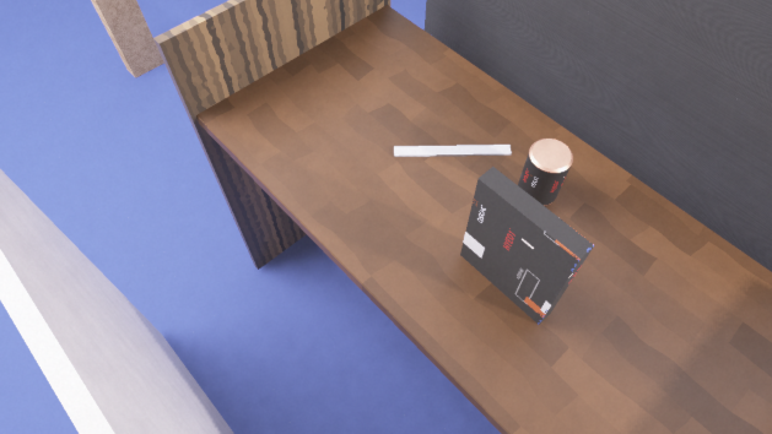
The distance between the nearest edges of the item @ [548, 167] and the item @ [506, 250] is 136 millimeters.
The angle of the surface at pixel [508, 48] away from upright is 0°.
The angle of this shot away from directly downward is 32°.
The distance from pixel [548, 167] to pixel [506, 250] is 186 millimeters.
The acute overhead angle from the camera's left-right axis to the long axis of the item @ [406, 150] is 1°.
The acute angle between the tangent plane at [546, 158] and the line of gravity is 90°.
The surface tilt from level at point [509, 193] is 1°.
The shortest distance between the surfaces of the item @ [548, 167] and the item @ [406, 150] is 56 millimeters.
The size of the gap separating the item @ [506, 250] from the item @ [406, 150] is 197 millimeters.
